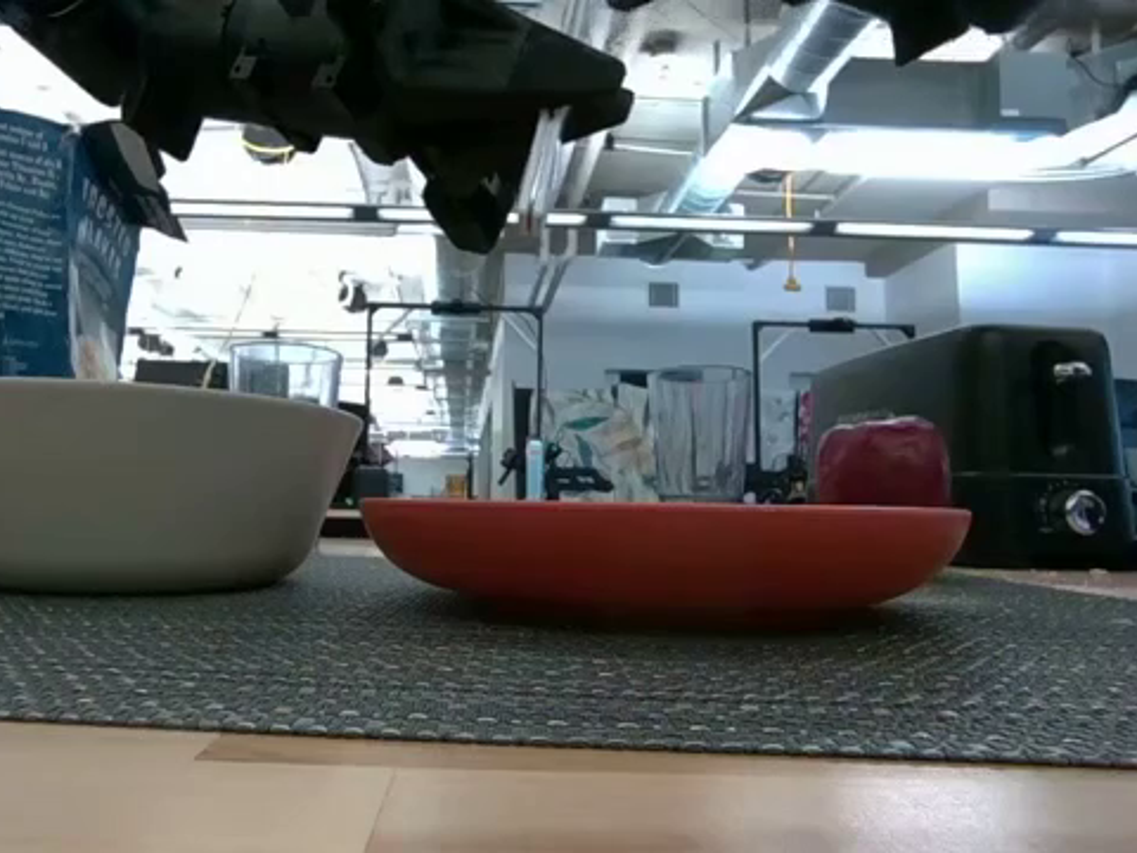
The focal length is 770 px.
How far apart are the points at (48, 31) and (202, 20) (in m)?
0.072
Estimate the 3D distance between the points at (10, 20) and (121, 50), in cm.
4.2
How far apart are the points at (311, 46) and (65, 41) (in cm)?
12.0
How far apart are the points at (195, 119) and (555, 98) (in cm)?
18.5
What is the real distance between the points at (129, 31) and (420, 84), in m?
0.165
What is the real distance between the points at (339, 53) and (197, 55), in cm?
7.2
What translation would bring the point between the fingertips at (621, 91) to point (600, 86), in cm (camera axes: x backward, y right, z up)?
0.7, -0.8, -0.2
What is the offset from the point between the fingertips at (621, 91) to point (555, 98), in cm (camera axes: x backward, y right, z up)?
0.2, -2.3, -0.3
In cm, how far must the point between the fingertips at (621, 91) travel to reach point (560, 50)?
2.5
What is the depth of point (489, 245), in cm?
36.7
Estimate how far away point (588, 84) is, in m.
0.258
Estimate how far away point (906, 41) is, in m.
0.393
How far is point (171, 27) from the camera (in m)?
0.314
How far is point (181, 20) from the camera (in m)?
0.312
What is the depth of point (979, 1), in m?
0.392
